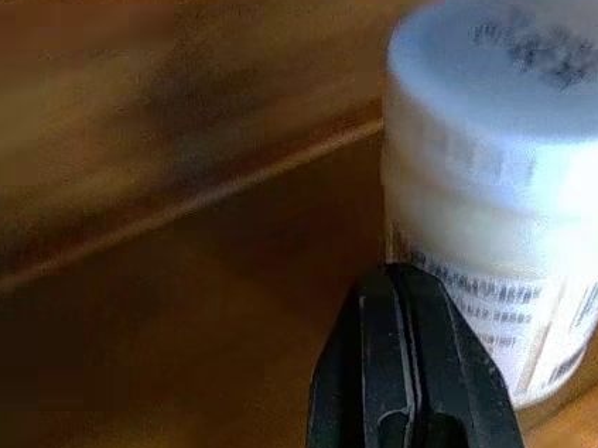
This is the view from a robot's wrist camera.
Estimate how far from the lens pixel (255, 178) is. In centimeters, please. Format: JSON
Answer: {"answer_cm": 21.6}
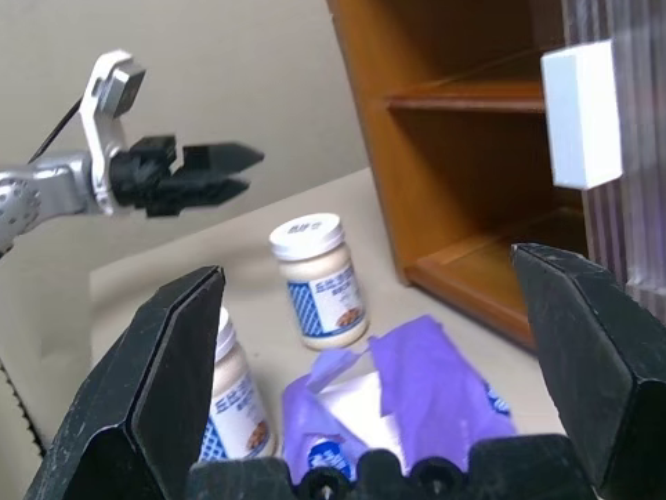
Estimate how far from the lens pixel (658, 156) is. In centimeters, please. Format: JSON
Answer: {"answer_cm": 21.6}
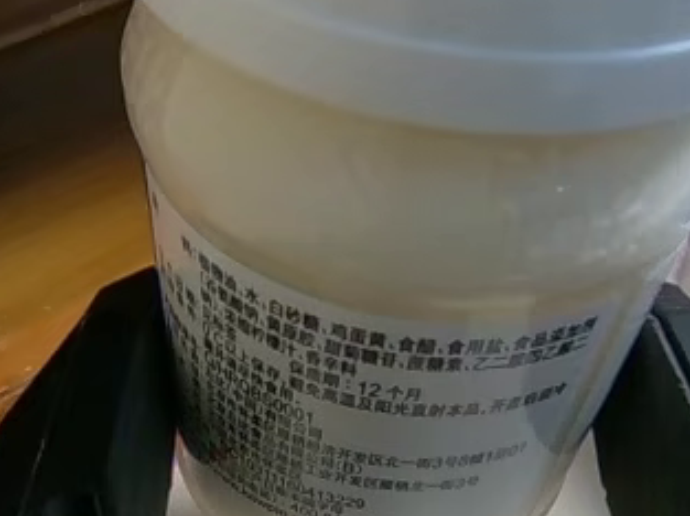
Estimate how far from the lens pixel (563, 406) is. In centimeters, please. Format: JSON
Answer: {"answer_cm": 7.9}
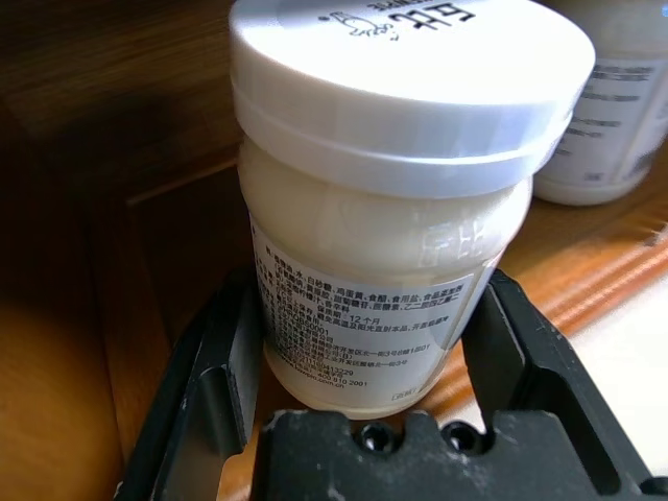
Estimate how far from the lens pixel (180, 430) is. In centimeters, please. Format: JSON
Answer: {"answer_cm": 6.1}
